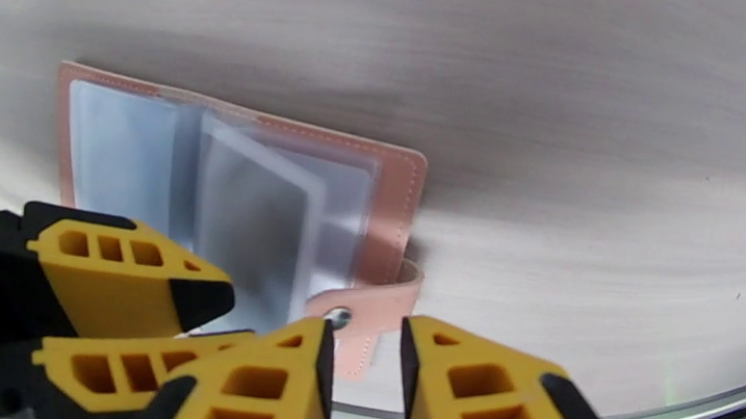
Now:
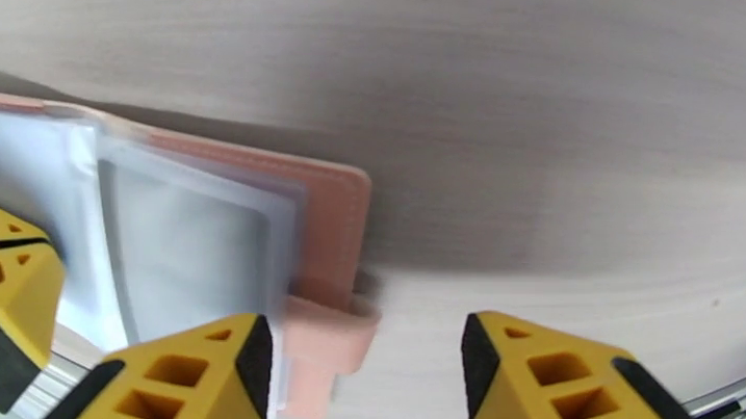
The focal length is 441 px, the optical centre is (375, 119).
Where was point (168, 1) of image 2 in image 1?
[361, 26]
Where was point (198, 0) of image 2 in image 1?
[389, 29]
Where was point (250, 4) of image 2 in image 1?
[432, 37]
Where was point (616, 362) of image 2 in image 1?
on the gripper
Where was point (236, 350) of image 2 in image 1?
on the gripper
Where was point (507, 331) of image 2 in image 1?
on the gripper
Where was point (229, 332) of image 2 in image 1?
on the gripper
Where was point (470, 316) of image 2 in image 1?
on the gripper
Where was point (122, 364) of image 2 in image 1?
on the gripper
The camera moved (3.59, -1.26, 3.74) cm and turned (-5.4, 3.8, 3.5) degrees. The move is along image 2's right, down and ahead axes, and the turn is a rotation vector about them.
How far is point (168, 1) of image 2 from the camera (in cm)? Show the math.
In image 1: (361, 26)
Lens distortion: too large to triangulate
Depth ≈ 9.7 cm
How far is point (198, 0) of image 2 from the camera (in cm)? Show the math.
In image 1: (389, 29)
Lens distortion: too large to triangulate
Depth ≈ 9.7 cm
